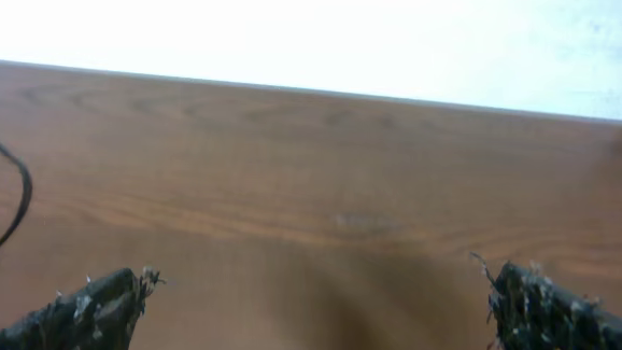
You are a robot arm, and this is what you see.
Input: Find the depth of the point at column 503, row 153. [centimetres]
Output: 56.1
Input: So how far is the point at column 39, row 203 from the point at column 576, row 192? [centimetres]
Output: 73.0
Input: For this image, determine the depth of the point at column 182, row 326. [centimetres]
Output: 33.5
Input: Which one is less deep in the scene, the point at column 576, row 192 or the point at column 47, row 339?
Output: point at column 47, row 339
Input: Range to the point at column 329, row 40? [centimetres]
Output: 59.7
